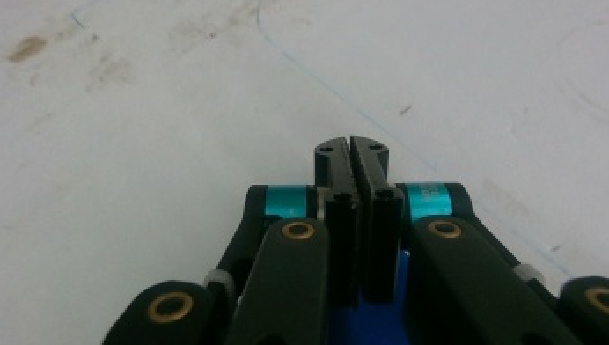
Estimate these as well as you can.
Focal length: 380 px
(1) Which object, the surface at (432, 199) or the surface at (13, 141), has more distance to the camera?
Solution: surface at (13, 141)
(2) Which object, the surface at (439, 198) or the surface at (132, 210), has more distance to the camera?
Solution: surface at (132, 210)
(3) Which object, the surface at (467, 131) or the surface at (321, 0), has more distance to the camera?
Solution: surface at (321, 0)
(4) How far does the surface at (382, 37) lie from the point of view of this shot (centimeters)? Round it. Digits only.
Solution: 15
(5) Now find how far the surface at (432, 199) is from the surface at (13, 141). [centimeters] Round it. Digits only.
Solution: 15
